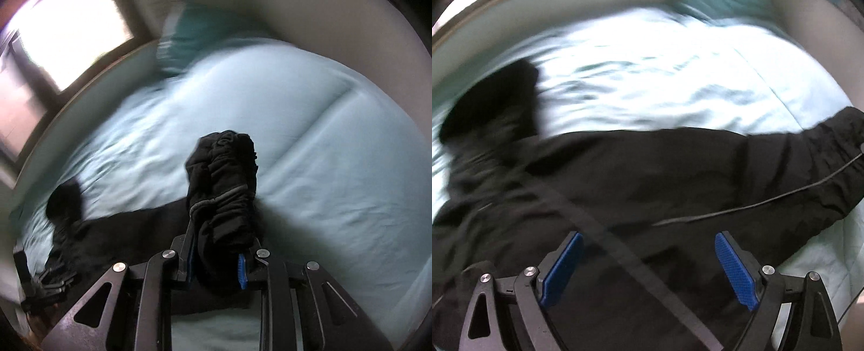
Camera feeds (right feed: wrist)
Input: How distant is the point at (610, 261) from the pale blue bed sheet at (654, 80)?
Output: 0.328 metres
Input: How distant is the large black garment at (625, 173) from the thin drawstring at (771, 199)?
Output: 0.229 metres
Input: How distant is the point at (734, 95) from the point at (733, 129)?
Output: 0.085 metres
